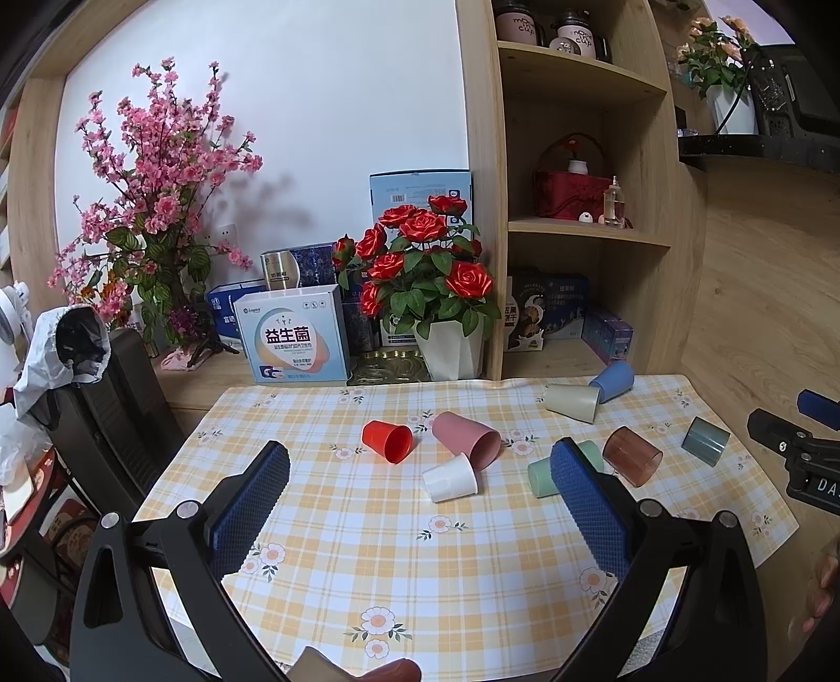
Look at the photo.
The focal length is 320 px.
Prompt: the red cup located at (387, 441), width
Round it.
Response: ~0.06 m

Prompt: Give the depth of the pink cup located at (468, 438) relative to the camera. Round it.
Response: ~0.47 m

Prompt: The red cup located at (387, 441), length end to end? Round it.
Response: ~0.09 m

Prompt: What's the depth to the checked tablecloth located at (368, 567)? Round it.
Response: ~0.34 m

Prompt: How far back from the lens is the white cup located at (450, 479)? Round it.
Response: ~0.42 m

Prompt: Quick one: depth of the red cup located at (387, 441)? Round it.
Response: ~0.49 m

